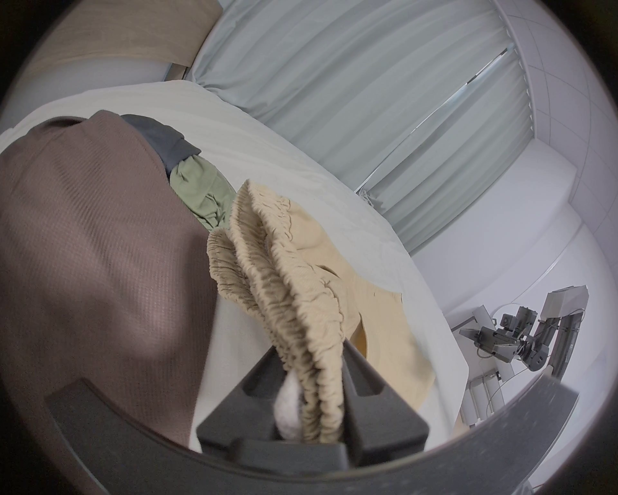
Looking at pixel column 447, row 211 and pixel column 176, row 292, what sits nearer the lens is pixel column 176, row 292.
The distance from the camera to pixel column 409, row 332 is 33.5cm.
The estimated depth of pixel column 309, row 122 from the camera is 90.7cm.
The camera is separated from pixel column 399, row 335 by 29.5cm.
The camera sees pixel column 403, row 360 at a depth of 24.9cm.
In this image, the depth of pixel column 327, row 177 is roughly 92.7cm.
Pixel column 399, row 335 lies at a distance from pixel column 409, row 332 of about 6.9cm.
